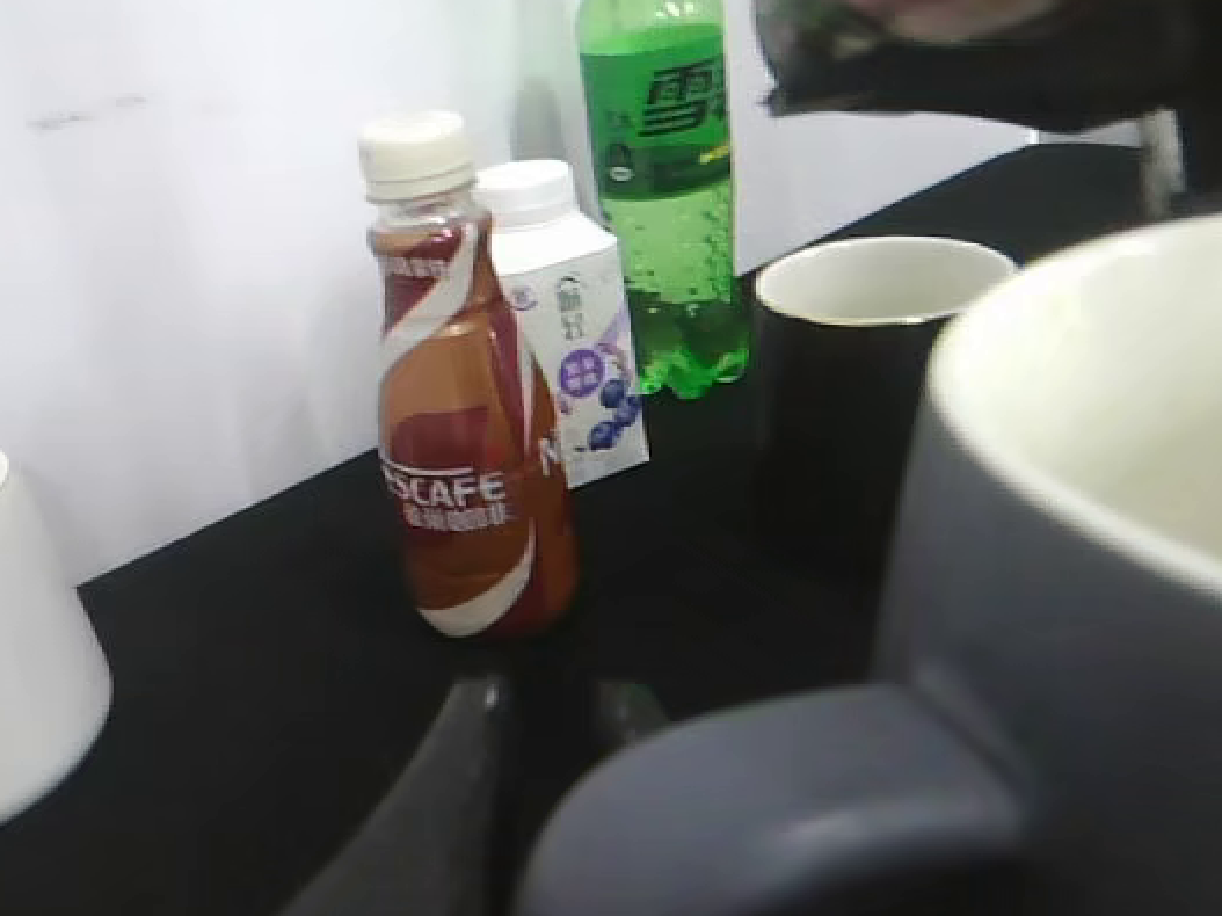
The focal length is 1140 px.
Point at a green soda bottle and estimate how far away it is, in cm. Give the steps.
Position in the image: (662, 163)
Opposite edges: (596, 174), (728, 163)
Apparent span = √((728 - 596)² + (174 - 163)²) = 132 px
Physical span ≈ 5.4 cm
Distance from the camera = focal length × physical span / apparent span = 1140 × 5.4 / 132 = 46.6 cm
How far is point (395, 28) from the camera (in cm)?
46.5
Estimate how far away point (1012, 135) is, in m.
0.78
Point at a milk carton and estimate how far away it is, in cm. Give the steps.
Position in the image: (559, 325)
Opposite edges: (530, 160), (618, 470)
Apparent span = √((618 - 530)² + (470 - 160)²) = 322 px
Physical span ≈ 12.3 cm
Distance from the camera = focal length × physical span / apparent span = 1140 × 12.3 / 322 = 43.5 cm
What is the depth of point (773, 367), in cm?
36.7
